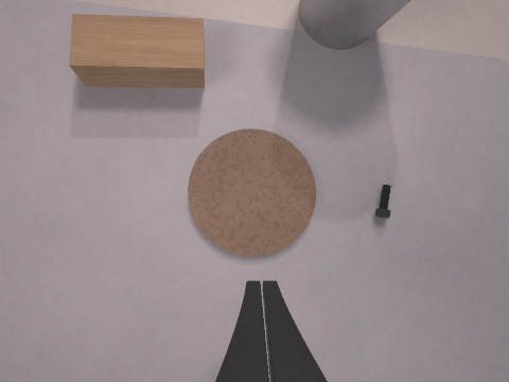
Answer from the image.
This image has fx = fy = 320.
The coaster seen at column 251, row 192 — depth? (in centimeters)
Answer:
21.9cm
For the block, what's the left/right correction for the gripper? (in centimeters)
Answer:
Left 7.3cm
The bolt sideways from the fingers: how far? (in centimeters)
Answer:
Right 9.3cm
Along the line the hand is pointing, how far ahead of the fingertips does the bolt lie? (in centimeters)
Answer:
9.2cm
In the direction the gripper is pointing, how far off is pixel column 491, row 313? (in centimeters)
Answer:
5.3cm
